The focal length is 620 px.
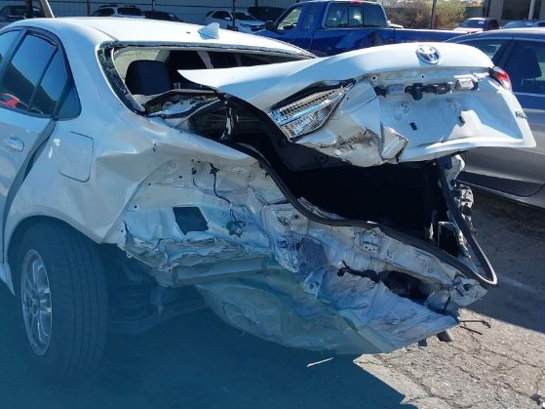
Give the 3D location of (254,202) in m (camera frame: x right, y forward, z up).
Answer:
(-0.08, 2.73, 0.01)

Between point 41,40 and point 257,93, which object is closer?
point 257,93

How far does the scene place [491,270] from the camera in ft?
9.48

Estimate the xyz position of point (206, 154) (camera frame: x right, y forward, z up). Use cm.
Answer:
(-28, 257, 21)

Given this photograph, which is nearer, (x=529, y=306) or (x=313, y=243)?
(x=313, y=243)

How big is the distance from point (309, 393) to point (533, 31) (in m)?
4.39

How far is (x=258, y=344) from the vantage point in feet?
12.2

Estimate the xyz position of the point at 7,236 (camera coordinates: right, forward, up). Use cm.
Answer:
(-143, 325, -18)

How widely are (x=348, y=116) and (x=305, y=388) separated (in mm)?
1613

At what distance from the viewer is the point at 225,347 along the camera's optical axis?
143 inches

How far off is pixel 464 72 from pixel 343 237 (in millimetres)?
888

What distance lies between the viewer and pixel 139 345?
11.7 feet

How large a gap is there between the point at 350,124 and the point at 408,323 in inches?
35.1

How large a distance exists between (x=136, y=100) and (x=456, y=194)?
1.73 metres

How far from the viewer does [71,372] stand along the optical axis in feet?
9.72

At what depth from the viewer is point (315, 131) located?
2453 mm

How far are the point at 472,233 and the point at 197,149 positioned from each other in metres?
1.40

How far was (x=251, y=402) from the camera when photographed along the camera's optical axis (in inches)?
125

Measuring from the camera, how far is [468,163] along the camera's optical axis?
20.0ft

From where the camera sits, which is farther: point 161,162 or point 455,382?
point 455,382

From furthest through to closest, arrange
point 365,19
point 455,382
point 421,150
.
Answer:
point 365,19 → point 455,382 → point 421,150

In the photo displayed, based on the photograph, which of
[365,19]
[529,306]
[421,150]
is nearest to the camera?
[421,150]

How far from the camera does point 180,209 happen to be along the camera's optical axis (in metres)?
2.72
